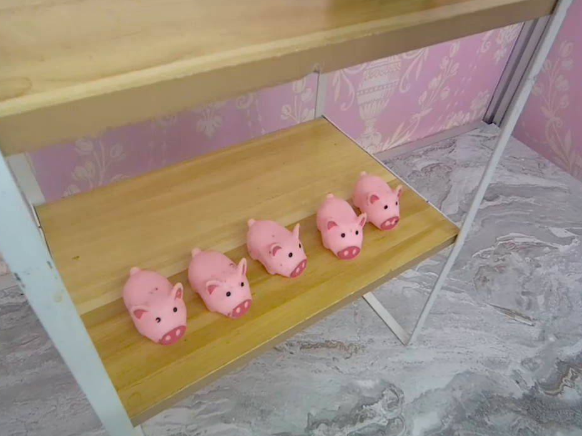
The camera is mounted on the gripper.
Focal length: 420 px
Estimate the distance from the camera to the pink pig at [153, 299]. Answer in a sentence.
The estimated depth of the pink pig at [153, 299] from the camera is 25.4 cm.
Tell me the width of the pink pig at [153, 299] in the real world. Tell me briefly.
The width of the pink pig at [153, 299] is 4.1 cm.
